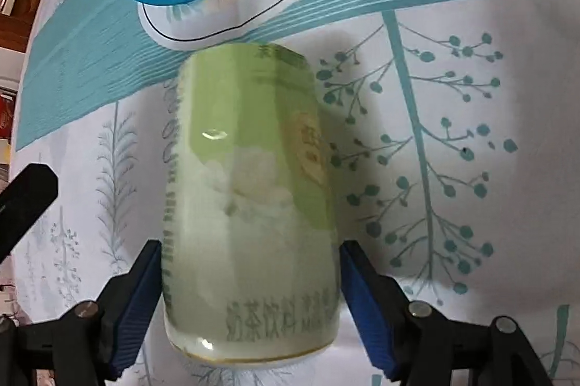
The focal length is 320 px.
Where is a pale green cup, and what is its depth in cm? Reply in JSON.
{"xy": [250, 214], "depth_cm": 8.9}
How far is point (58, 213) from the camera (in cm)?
29.9
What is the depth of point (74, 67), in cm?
31.0
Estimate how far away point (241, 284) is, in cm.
8.4
